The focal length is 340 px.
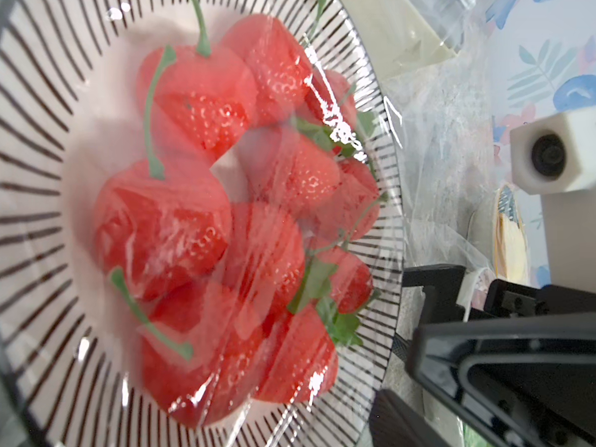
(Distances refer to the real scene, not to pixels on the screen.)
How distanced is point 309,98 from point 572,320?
0.114m

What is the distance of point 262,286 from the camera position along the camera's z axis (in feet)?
0.381

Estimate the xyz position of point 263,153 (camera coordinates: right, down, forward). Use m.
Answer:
(-0.015, -0.027, 0.137)

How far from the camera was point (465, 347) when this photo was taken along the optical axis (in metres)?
0.117

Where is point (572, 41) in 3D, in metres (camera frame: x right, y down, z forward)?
(0.446, -0.287, 0.652)

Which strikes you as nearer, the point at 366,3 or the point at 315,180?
the point at 315,180

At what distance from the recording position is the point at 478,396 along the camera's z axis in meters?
0.117

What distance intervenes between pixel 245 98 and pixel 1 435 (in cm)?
12.4

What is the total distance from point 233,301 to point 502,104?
0.750 metres

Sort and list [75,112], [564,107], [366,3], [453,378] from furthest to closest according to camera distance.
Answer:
[564,107], [366,3], [453,378], [75,112]

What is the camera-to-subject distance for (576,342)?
0.391 feet

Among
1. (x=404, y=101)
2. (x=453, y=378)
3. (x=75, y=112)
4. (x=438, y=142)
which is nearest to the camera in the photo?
(x=75, y=112)

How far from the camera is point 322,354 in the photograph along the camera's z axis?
13.9cm

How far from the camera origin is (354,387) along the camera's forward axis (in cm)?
18.2

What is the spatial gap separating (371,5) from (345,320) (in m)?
0.169

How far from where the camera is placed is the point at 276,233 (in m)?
0.125

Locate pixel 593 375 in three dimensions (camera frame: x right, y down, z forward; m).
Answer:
(0.087, 0.043, 0.122)

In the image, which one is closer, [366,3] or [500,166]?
[366,3]

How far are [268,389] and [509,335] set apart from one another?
7.6 cm

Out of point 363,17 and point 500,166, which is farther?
point 500,166

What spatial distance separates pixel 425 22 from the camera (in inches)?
8.99

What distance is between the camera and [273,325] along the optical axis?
120mm

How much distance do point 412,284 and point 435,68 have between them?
0.291 metres
